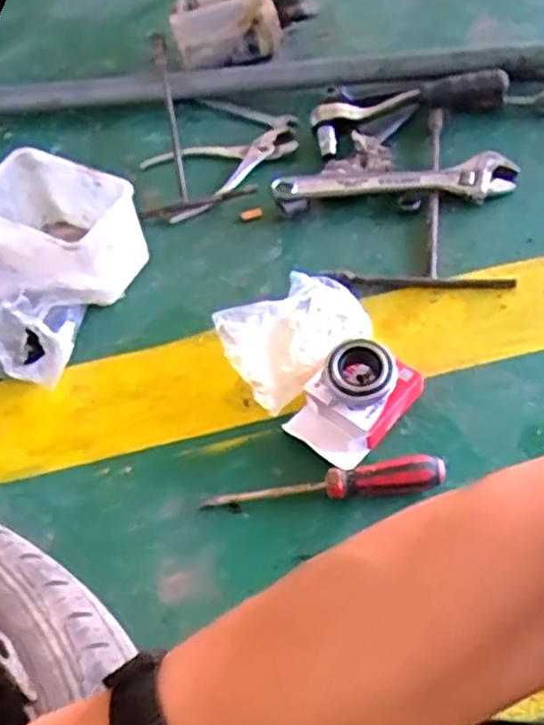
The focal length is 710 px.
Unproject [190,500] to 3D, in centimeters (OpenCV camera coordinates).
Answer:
(-7.6, 13.0, 66.2)

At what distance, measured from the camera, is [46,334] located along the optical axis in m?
0.728

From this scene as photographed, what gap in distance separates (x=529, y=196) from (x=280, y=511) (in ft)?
1.553

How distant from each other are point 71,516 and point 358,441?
0.275 metres

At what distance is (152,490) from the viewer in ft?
2.203

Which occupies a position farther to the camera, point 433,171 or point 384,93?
point 384,93

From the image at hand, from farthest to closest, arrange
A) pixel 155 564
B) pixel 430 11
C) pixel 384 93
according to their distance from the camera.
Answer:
pixel 430 11 > pixel 384 93 > pixel 155 564

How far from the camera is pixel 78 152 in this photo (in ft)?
3.146

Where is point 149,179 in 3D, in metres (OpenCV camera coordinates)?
(-0.145, -0.218, 0.888)

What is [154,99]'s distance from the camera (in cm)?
94.2

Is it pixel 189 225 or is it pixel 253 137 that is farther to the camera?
pixel 253 137

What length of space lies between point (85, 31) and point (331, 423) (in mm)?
713

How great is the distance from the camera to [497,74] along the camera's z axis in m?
0.883

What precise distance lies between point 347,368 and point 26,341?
0.318 m

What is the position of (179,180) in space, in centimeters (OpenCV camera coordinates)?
(-11.1, -21.8, 89.0)

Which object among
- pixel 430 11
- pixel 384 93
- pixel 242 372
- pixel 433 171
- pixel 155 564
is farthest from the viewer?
pixel 430 11

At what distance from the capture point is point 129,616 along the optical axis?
1.983 ft

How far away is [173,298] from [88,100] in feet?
1.058

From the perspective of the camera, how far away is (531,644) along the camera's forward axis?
238mm

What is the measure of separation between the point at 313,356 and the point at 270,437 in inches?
3.53

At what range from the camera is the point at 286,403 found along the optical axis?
0.700 metres

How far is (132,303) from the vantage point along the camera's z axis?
81.4 cm
